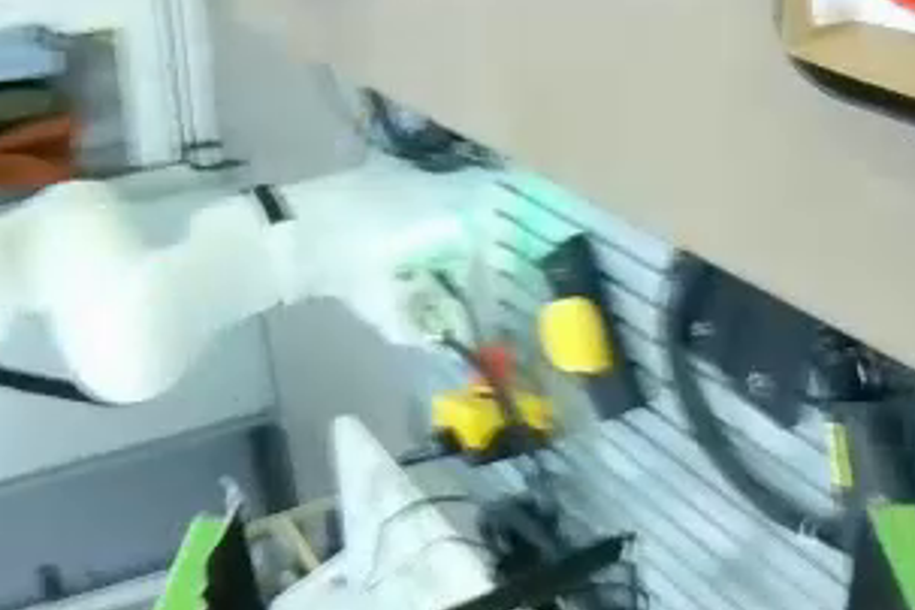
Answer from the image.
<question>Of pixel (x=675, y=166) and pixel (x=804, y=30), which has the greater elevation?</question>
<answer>pixel (x=804, y=30)</answer>
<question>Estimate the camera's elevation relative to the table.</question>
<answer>319 millimeters</answer>
